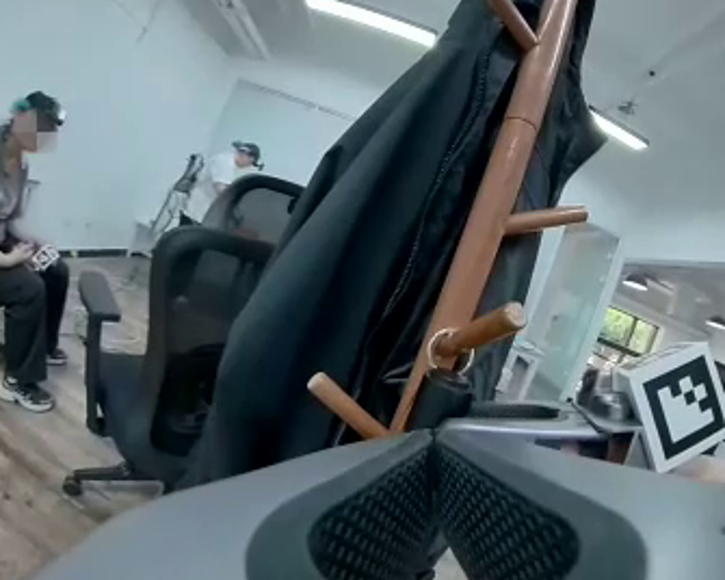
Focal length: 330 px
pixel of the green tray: green tray not found
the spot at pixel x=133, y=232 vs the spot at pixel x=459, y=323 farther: the spot at pixel x=133, y=232
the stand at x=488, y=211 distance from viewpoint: 0.247 metres
